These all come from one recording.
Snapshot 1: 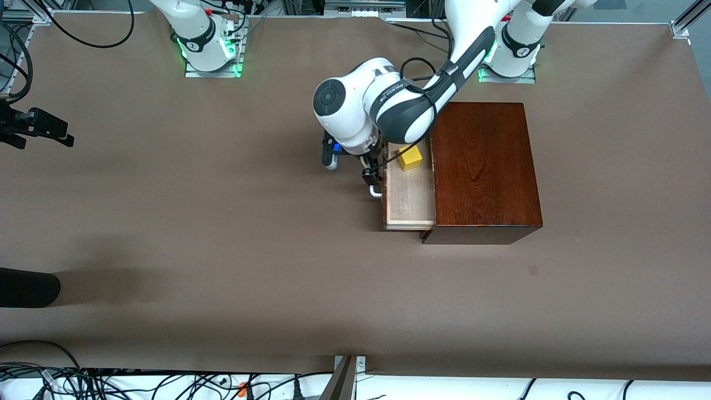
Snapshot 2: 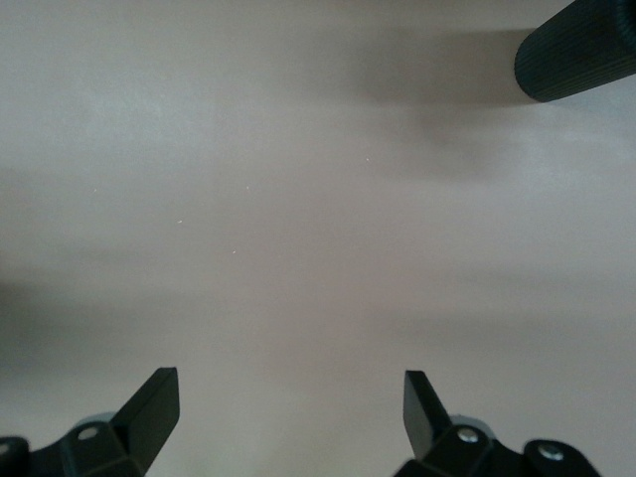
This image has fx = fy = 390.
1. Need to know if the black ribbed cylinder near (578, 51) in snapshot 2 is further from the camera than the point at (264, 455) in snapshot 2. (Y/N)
N
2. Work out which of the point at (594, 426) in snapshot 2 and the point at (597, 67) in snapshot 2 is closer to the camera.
The point at (597, 67) in snapshot 2
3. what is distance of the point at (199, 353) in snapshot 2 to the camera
59.3 centimeters
